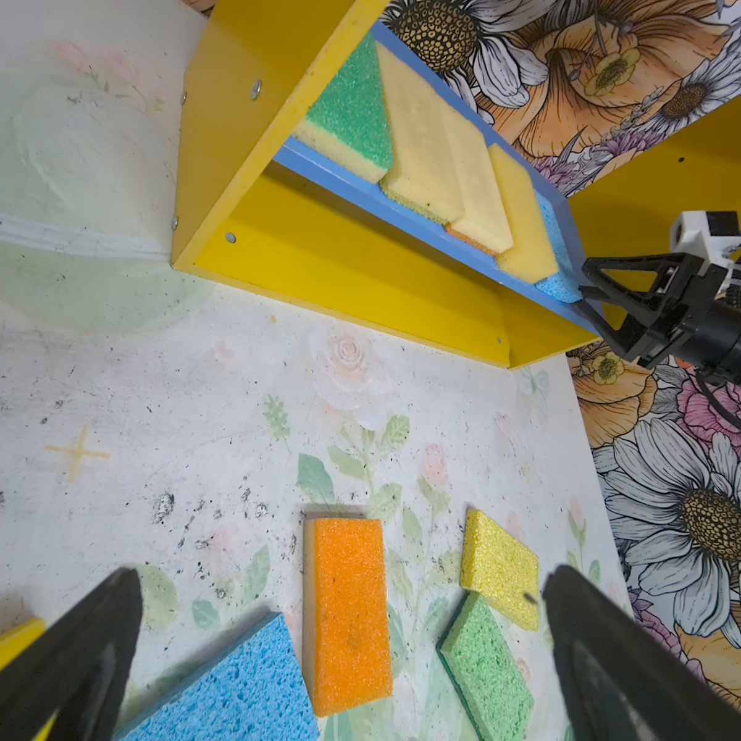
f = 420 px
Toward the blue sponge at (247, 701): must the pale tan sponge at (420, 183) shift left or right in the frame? Left.
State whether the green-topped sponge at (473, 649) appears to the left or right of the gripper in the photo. Right.
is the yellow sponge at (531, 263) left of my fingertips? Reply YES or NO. NO.
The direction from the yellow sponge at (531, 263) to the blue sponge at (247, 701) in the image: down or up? Down.
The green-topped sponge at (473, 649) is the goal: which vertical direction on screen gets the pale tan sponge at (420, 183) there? Down.
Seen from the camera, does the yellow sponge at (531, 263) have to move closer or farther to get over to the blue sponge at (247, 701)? Closer.
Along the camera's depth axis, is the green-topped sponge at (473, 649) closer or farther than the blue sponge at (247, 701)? Farther.
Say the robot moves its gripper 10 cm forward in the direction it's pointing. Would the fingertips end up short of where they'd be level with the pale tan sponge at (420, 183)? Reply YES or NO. YES.
